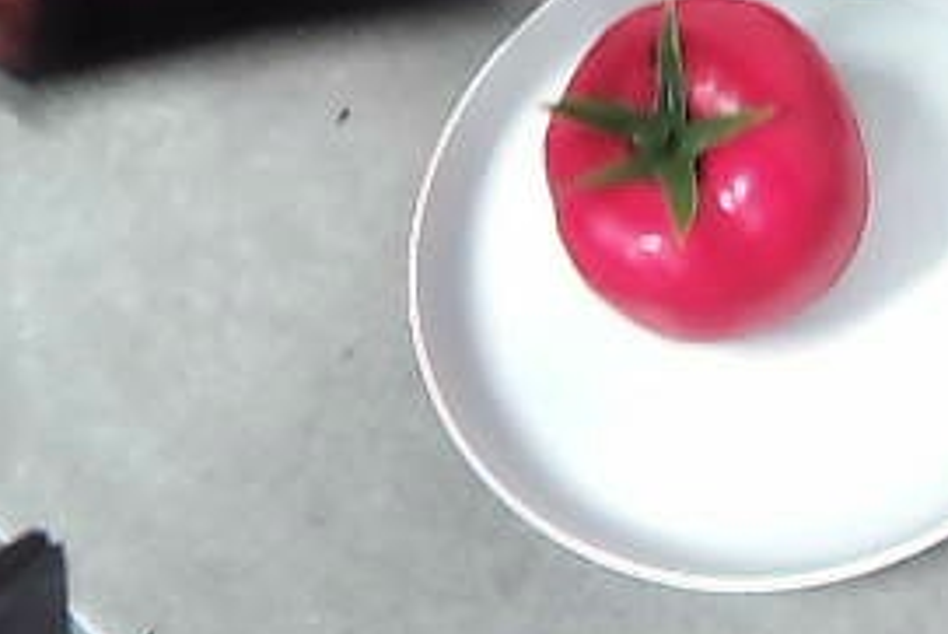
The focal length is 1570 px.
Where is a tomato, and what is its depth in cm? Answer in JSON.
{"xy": [708, 166], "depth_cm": 35.2}
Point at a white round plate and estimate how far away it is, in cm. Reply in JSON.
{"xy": [809, 450], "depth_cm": 37.7}
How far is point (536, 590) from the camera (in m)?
0.388
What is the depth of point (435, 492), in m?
0.409
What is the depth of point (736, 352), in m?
0.395
